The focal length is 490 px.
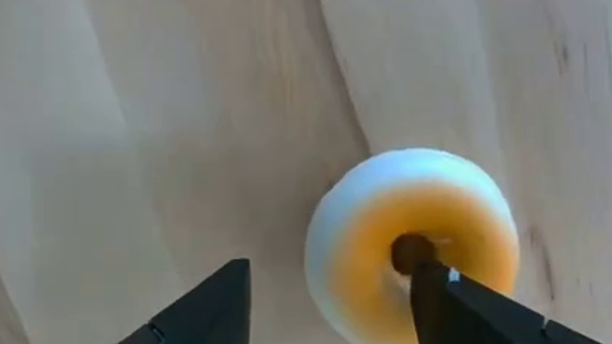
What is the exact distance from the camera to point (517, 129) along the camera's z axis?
4.88 inches

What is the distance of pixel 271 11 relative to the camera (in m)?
0.116

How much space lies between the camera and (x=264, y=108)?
12.0 centimetres

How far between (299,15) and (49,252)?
85 millimetres

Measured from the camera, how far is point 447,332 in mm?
86

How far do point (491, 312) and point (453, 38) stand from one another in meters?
0.069

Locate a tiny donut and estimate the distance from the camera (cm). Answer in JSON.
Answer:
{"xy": [414, 253], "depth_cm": 11.1}

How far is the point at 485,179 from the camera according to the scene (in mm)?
113

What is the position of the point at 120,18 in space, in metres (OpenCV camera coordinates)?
(-0.043, -0.035, 0.115)

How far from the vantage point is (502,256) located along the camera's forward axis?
11.1 centimetres

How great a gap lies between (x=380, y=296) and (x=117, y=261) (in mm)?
66

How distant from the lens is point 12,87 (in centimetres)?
11.5

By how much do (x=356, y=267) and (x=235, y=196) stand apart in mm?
35

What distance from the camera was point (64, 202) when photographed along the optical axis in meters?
0.120

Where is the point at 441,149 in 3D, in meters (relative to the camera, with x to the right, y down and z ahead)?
(0.034, -0.005, 0.124)
